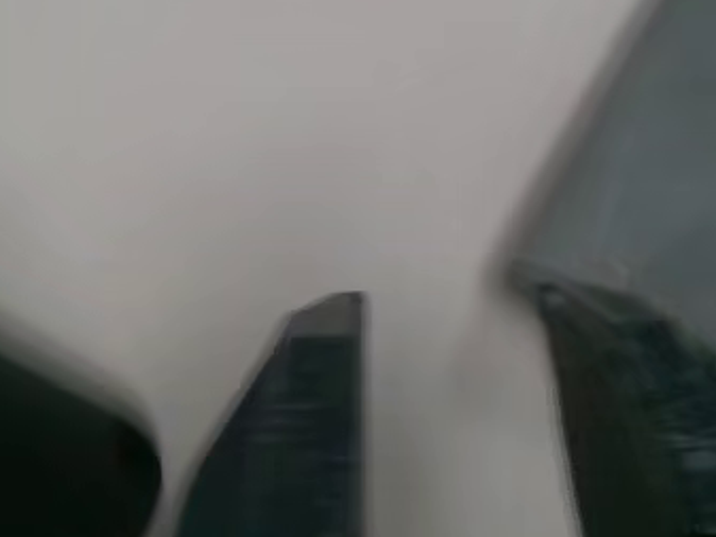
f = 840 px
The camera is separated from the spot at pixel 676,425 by 6.9 centimeters.
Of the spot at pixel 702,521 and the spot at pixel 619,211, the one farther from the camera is the spot at pixel 619,211.
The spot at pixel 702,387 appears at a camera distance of 7.4 centimeters.
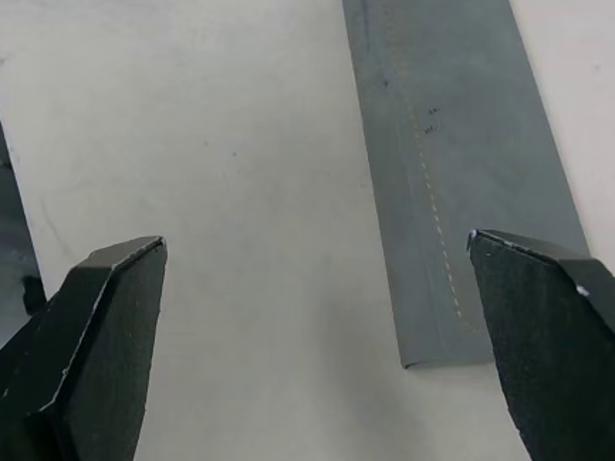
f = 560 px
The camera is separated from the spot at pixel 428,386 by 16.5 centimeters.
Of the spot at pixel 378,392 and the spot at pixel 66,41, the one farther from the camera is the spot at pixel 66,41.
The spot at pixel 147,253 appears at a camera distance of 8.9 centimeters.
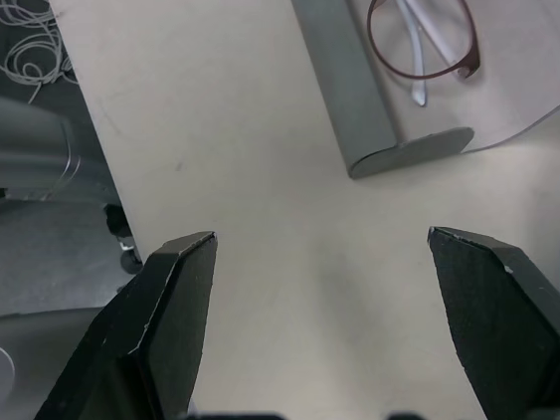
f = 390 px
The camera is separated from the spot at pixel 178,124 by 19.5 centimeters.
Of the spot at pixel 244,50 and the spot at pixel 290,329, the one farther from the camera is the spot at pixel 244,50.
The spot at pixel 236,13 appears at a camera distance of 21.1 centimeters.
